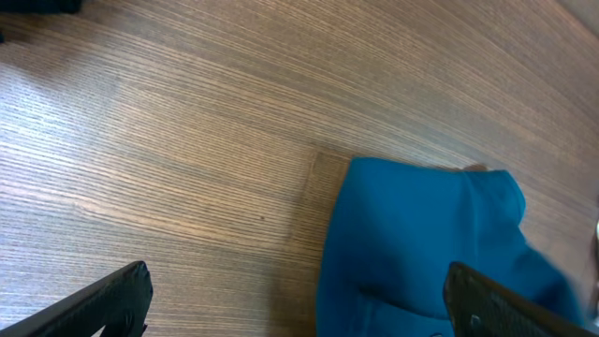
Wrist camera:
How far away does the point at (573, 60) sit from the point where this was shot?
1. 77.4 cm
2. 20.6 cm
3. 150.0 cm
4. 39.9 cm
4.
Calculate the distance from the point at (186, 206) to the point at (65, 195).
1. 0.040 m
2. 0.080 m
2.
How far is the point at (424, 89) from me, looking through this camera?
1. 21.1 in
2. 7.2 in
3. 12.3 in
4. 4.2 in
3.
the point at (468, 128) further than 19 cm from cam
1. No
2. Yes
2.
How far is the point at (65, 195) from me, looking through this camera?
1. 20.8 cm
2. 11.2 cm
1.
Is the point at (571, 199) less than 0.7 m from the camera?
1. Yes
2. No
1.
